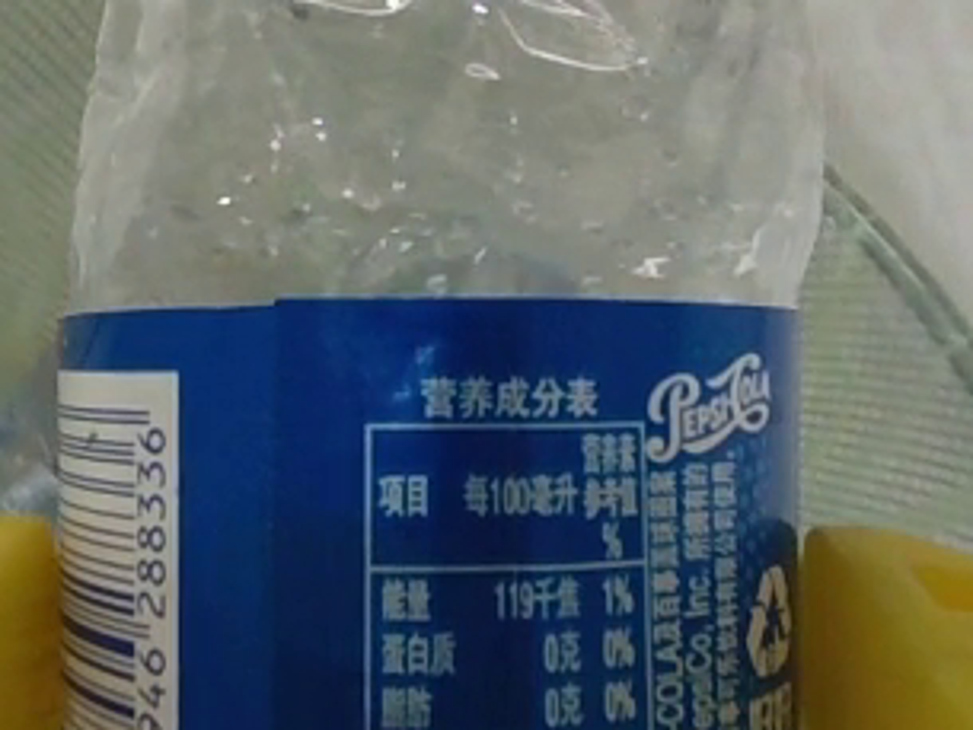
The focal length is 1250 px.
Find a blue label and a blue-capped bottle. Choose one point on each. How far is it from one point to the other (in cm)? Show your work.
Blue label: pixel (432, 572), depth ≈ 7.1 cm
Blue-capped bottle: pixel (445, 211), depth ≈ 7.9 cm
Difference in the image plane ≈ 2.0 cm
Depth difference = 7.9 − 7.1 = 0.8 cm
Straight-line distance = √(difference in the image plane² + depth difference²) = √(2.0² + 0.8²) = 2.2 cm
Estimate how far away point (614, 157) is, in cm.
8.4
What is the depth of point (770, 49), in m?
0.095
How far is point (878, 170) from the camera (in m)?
0.740
